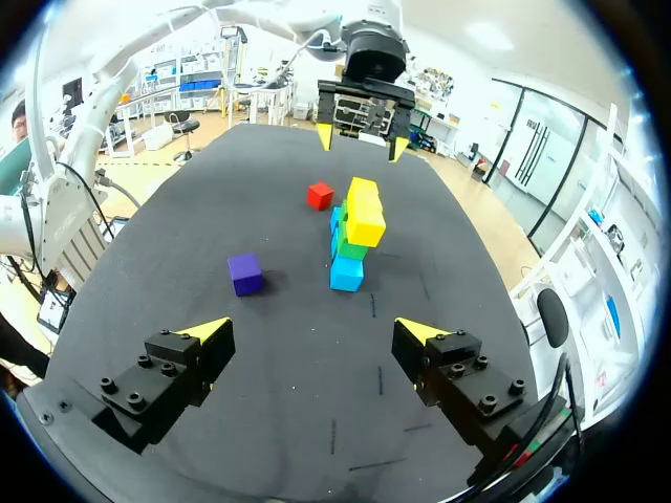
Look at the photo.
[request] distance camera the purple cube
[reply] 0.209 m.
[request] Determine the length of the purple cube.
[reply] 0.042 m.
